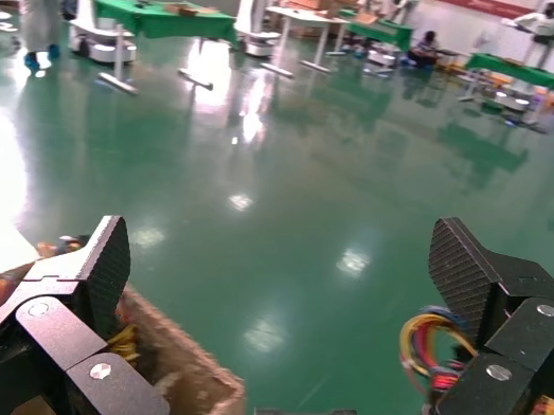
pixel (176,21) depth value (mm):
2971
deeper object, pixel (471,393) vs pixel (162,380):
pixel (162,380)
distance from pixel (162,380) to pixel (48,321) (mm):
351
camera-to-pixel (48,321) distance (mm):
91
sensor-to-pixel (202,363) distance (mm):
402
